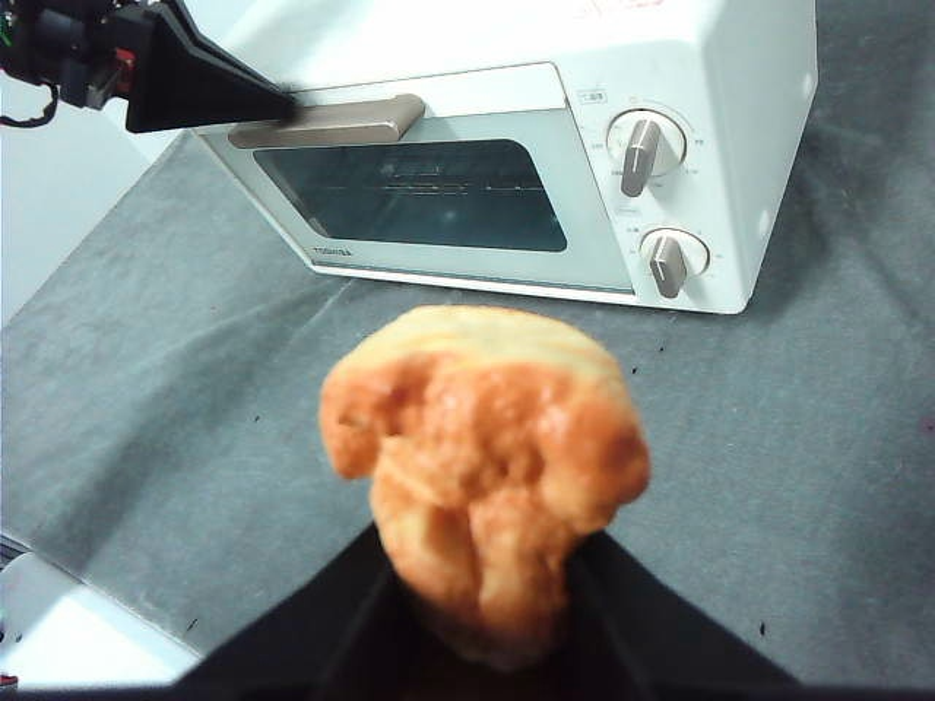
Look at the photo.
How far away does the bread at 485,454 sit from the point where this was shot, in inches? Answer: 3.3 in
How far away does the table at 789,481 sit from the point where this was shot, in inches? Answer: 13.4 in
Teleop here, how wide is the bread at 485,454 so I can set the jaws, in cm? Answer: 3.9 cm
